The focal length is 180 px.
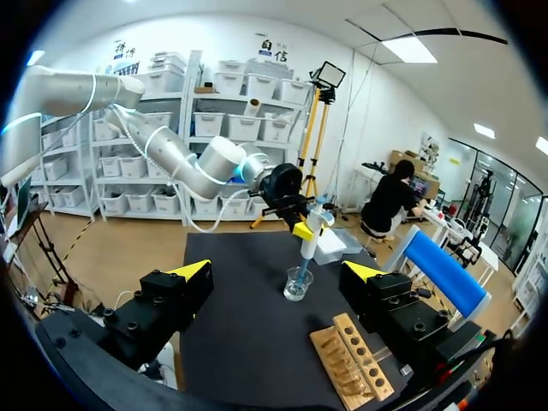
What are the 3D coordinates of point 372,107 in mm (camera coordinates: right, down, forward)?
(1559, -1506, 2375)

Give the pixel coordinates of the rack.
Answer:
(356, 360)

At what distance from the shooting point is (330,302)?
0.439m

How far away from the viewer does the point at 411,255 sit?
33.6 centimetres

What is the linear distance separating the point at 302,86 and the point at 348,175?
1.743 m

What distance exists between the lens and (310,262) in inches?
23.26

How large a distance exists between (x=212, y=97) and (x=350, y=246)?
1.541 m

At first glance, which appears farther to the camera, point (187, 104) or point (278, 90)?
point (278, 90)

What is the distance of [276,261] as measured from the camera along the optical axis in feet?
1.889

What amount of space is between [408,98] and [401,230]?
257.9 cm

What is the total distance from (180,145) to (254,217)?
65.50 inches

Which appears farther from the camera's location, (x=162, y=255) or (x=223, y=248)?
(x=162, y=255)

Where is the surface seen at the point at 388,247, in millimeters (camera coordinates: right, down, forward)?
(1486, 646, 2034)

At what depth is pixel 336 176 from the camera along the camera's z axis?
2.692m

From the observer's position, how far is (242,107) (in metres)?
1.837

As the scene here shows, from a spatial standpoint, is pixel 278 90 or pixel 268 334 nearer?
pixel 268 334

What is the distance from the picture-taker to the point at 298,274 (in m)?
0.431

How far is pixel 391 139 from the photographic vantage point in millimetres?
2743
